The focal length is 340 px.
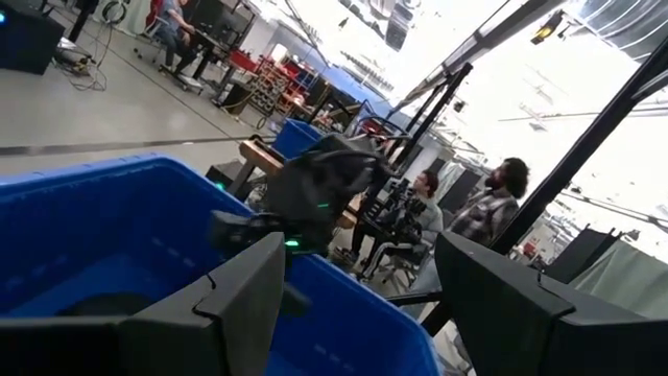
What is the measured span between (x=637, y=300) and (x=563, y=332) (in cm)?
298.6

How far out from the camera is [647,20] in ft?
6.163

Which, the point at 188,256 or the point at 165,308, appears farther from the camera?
the point at 188,256

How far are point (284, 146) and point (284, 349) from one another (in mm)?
1709

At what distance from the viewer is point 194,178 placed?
0.578 metres

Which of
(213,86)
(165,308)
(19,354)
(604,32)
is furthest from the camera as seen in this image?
(213,86)

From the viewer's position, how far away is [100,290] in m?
0.503

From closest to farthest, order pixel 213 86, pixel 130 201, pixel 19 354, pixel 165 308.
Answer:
pixel 19 354 < pixel 165 308 < pixel 130 201 < pixel 213 86

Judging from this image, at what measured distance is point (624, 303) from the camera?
2.242 m

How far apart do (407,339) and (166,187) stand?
1.633 ft

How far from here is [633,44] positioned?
2033 millimetres

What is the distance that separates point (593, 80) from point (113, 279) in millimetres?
3952

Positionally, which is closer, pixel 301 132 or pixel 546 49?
pixel 301 132

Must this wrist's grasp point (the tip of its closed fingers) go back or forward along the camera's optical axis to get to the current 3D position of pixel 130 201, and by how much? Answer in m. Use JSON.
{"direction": "forward", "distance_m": 0.398}

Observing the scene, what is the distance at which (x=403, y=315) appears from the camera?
616mm

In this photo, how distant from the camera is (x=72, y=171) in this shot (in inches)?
14.87

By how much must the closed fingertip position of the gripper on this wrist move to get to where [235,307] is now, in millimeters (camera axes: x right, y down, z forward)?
(-29, 3, -45)

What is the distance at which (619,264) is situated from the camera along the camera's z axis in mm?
2452

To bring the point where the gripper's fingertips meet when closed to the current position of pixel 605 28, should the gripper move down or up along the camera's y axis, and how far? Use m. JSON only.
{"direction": "up", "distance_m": 1.019}

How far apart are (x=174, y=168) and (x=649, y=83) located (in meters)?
0.926

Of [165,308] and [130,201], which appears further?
[130,201]

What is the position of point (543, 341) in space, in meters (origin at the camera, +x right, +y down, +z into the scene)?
(0.038, 0.027, 0.061)

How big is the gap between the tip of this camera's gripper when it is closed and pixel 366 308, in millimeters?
541

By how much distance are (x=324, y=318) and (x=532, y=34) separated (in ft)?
11.414

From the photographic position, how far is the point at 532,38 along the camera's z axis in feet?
9.832

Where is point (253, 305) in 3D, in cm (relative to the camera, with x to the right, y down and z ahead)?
(-1.8, 2.5, 7.4)

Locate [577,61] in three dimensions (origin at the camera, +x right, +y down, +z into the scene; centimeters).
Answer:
(220.1, -118.2, 304.7)
